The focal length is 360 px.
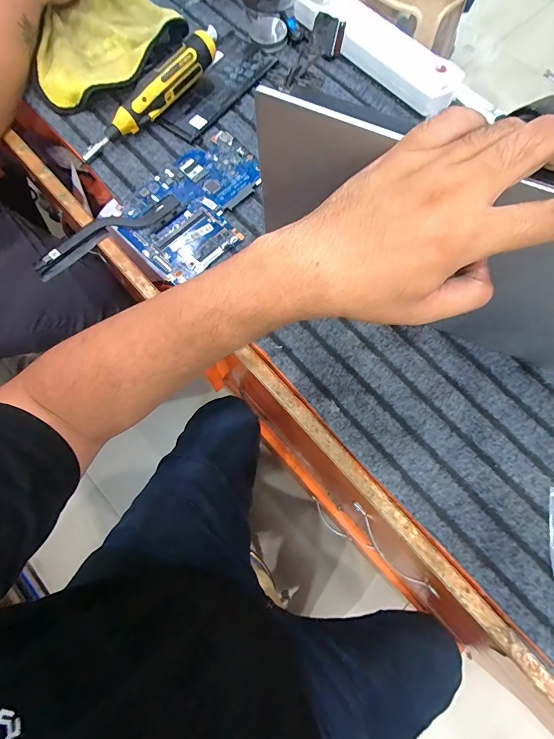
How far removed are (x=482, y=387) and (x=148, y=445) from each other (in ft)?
3.259

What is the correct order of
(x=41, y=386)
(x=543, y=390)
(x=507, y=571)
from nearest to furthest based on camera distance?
(x=41, y=386) < (x=507, y=571) < (x=543, y=390)

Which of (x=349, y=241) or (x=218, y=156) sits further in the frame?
(x=218, y=156)

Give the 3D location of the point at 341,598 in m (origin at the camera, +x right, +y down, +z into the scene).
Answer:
(0.179, 0.635, 1.003)

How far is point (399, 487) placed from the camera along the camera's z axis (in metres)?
0.349

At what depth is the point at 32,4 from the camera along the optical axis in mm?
474

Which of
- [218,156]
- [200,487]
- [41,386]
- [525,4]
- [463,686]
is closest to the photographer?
[41,386]

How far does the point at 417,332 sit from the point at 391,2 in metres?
1.364

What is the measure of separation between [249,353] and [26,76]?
1.564ft

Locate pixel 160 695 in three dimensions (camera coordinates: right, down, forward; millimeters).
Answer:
(-82, 228, 253)

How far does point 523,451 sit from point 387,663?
41.8cm

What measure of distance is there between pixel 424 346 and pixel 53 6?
67.5 centimetres

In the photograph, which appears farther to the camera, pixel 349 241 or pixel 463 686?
pixel 463 686

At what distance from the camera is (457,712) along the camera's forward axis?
3.314 ft

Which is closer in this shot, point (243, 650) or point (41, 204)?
point (243, 650)

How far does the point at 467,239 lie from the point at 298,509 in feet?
3.238

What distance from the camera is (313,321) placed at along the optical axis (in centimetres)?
39.8

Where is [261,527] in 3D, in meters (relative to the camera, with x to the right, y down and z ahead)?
(-0.044, 0.452, 1.034)

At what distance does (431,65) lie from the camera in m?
0.466

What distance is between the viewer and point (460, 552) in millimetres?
334

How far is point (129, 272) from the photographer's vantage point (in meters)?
0.416

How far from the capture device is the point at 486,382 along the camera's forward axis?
0.380m

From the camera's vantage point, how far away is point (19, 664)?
214 millimetres
